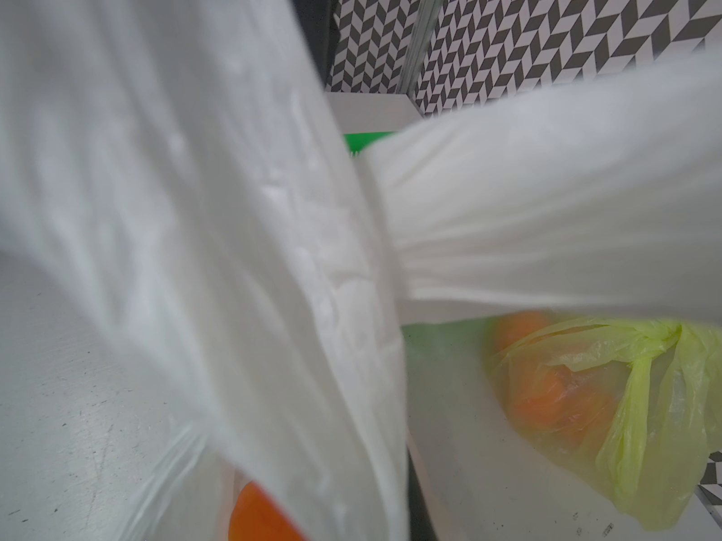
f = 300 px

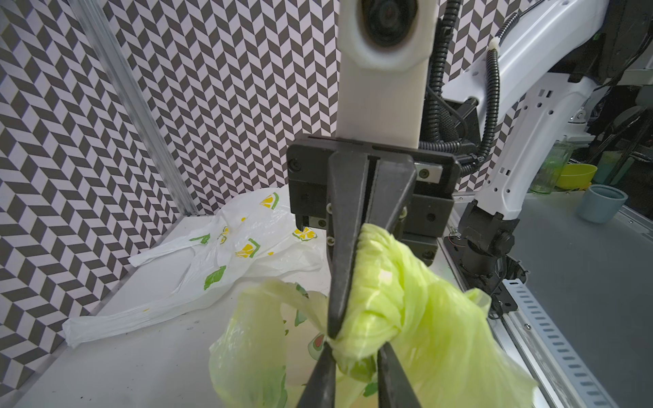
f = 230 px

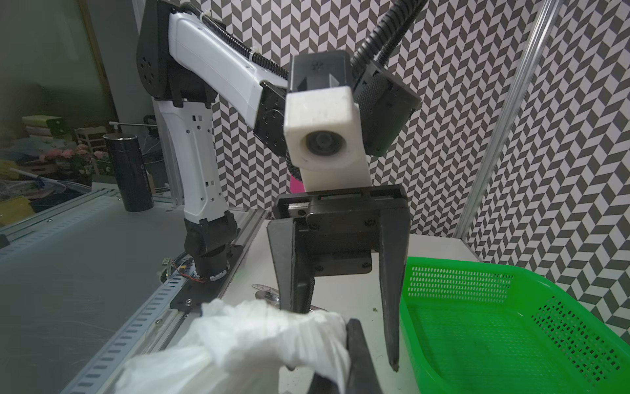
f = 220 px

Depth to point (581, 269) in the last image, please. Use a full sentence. The camera's distance to point (581, 269) in the last image comes out to 45 cm.
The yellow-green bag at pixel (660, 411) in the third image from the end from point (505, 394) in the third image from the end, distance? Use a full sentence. Measured point to point, the yellow-green bag at pixel (660, 411) in the third image from the end and point (505, 394) in the third image from the end are 15 cm apart.
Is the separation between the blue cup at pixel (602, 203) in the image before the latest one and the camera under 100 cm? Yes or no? Yes.
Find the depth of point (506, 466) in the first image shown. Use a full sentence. The camera's distance to point (506, 466) in the first image shown comes out to 35 cm.
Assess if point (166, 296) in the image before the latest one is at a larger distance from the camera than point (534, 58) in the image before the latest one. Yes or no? Yes.
